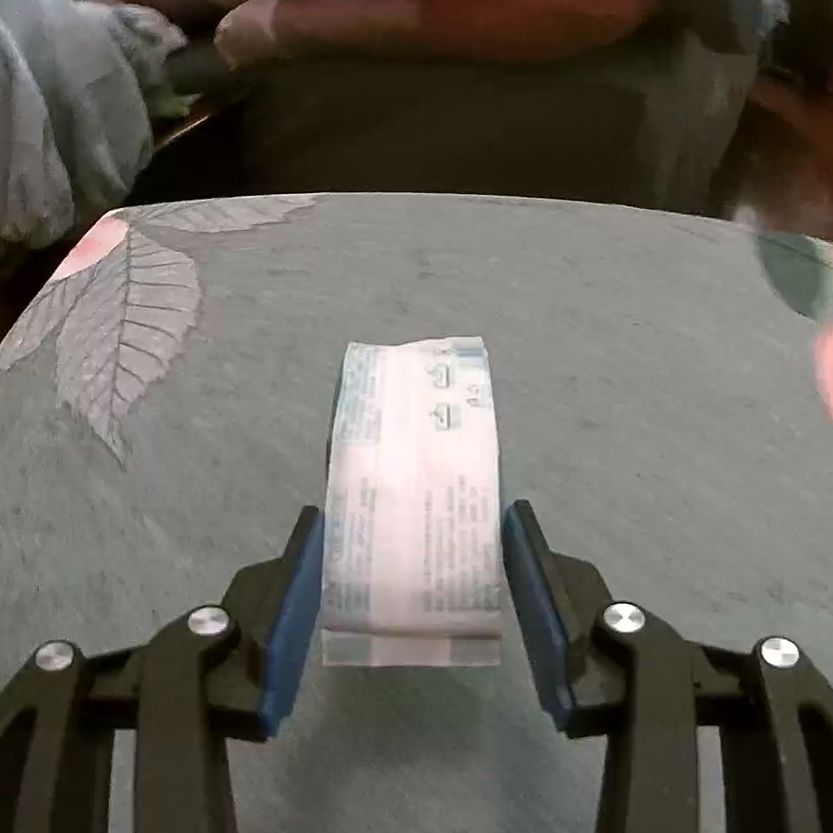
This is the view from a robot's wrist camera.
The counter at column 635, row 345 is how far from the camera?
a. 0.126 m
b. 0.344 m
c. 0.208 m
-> c
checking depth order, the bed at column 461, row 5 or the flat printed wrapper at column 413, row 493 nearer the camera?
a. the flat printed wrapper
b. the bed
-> a
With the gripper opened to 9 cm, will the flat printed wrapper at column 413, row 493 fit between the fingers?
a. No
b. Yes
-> b
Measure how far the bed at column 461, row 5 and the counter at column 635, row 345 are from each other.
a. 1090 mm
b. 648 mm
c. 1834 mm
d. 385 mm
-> d
